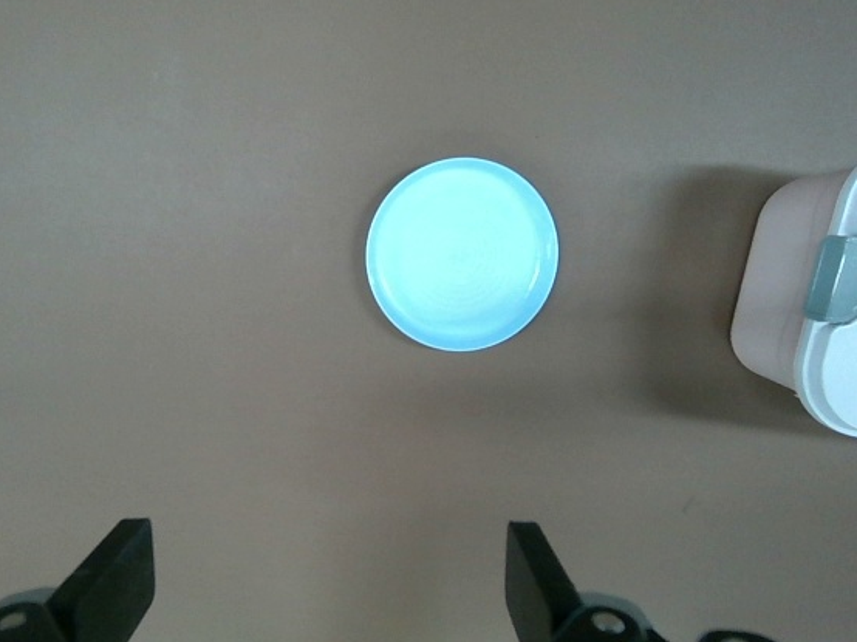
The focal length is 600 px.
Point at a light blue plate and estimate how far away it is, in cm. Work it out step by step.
Location: (463, 235)
Edge pixels: (462, 158), (462, 350)
Size in the image = 350 - 158 = 192 px
Physical size ≈ 18.5 cm
Depth = focal length · physical size / size in the image = 600 · 18.5 / 192 = 57.8 cm
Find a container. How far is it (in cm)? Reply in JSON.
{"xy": [792, 333], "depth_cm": 50.0}
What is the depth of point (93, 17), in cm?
55.6
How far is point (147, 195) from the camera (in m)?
0.582
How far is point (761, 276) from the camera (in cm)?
55.8
